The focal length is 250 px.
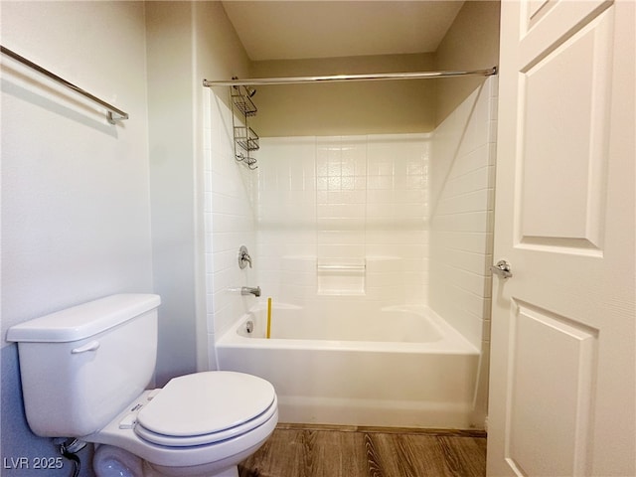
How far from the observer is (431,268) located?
1.96m

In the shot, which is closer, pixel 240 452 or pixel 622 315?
pixel 622 315

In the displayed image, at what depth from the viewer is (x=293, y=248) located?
212 cm

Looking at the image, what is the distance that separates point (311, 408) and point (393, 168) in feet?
5.71

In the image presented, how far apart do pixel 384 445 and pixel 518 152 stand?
140 centimetres

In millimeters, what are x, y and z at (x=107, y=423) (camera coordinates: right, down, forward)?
(-708, 624, 855)

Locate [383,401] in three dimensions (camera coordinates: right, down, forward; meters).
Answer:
(0.34, 0.86, 1.33)

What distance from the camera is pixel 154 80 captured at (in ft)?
4.05

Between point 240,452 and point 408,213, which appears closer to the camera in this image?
point 240,452

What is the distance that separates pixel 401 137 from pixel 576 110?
4.78ft

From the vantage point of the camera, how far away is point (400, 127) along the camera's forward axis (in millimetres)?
2031

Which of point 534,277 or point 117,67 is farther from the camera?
point 117,67

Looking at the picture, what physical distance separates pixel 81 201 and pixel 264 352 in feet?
3.38

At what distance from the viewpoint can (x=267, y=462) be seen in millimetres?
1171

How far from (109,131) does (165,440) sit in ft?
3.80

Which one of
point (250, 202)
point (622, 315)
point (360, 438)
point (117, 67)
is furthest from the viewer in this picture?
point (250, 202)

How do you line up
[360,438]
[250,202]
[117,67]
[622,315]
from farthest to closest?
[250,202], [360,438], [117,67], [622,315]

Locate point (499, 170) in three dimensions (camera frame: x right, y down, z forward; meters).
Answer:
(0.65, -0.24, 0.91)

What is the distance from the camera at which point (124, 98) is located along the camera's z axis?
1125 mm

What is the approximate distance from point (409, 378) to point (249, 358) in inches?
33.1

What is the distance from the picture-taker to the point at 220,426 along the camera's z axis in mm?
782

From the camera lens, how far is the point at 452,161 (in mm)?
1623

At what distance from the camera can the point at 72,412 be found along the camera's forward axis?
0.75 metres
